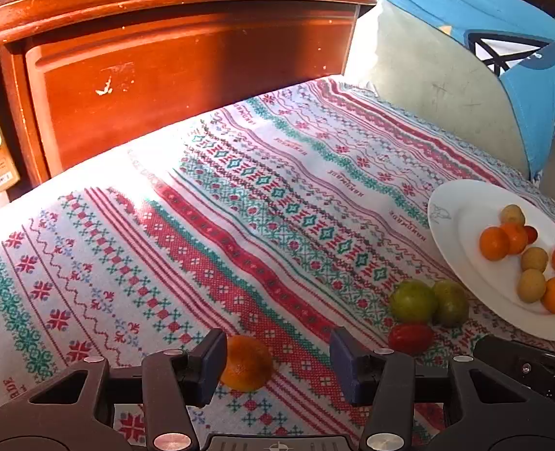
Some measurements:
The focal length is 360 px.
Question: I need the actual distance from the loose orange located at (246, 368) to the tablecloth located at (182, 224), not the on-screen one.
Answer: about 13.1 centimetres

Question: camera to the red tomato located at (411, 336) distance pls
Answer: about 20.4 centimetres

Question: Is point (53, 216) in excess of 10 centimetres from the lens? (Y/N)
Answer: Y

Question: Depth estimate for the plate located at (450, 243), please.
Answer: about 27.8 centimetres

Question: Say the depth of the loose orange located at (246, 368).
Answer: about 16.7 centimetres

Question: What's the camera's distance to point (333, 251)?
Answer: about 26.8 centimetres

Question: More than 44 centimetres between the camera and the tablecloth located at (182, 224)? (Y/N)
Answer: N

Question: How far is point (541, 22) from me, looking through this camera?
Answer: about 30.4 centimetres

